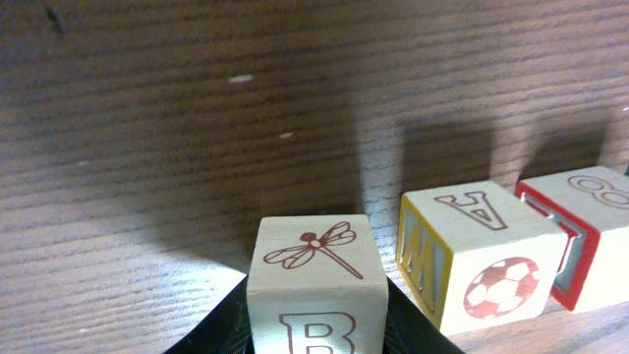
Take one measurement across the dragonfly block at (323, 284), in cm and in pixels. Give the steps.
Physical size ≈ 3.0 cm
Endpoints: (248, 284), (386, 284)
Apparent size = 386 − 248 = 138 px
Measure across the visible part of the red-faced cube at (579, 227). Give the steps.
Physical size ≈ 4.0 cm
Endpoints: (569, 172), (594, 307)
Apparent size = √((594 − 569)² + (307 − 172)²) = 137 px
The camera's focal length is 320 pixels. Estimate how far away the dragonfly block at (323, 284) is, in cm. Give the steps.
Distance from the camera = focal length × physical size ÷ apparent size = 320 × 3.0 ÷ 138 = 7.0 cm
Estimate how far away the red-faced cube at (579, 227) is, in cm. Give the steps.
Distance from the camera = focal length × physical size ÷ apparent size = 320 × 4.0 ÷ 137 = 9.3 cm
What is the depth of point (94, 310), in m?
0.097
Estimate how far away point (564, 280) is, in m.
0.091
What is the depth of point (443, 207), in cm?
8.8
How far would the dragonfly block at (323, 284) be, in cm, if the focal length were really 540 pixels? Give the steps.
Distance from the camera = focal length × physical size ÷ apparent size = 540 × 3.0 ÷ 138 = 11.7 cm
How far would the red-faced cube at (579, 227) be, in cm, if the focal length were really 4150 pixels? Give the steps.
Distance from the camera = focal length × physical size ÷ apparent size = 4150 × 4.0 ÷ 137 = 121.2 cm
